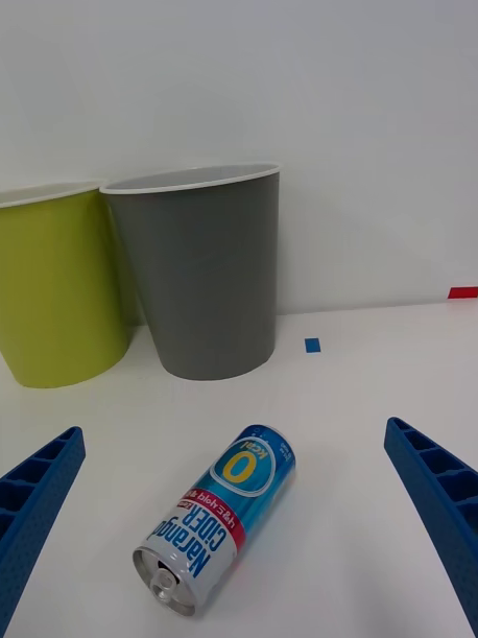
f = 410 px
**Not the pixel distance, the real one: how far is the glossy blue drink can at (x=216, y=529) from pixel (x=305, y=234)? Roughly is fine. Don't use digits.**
forty-four centimetres

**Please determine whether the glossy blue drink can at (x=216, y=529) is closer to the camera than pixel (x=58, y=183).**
yes

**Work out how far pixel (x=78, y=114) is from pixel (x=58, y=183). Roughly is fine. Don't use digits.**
ten centimetres

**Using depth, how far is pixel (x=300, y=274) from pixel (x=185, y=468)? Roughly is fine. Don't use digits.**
thirty-five centimetres

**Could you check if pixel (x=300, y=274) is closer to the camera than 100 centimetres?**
yes

